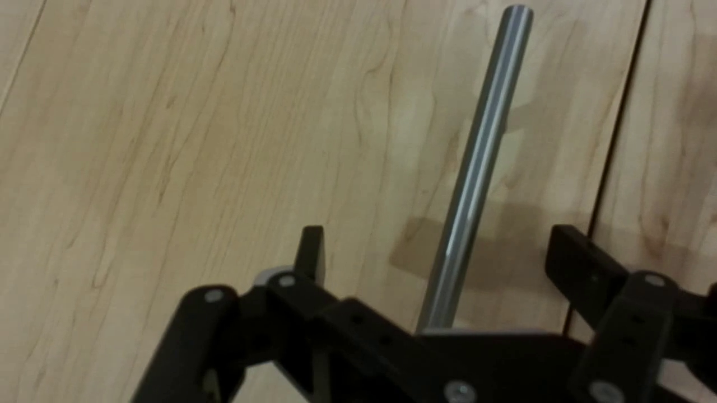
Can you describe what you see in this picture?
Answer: A shiny metal bar stands out against a pale wood-grain surface, with the black jaws of my gripper at the bottom of the view.
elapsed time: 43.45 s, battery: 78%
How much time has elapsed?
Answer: 43.45 seconds have elapsed.
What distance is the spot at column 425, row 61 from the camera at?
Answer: 19.7 cm
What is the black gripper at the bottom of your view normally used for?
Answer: It is used for grasping and holding objects.
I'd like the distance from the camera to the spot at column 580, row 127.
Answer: 17.1 cm
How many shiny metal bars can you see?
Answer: Just one.
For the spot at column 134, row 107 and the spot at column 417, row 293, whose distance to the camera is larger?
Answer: the spot at column 134, row 107
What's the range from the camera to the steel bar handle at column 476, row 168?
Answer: 15.1 cm
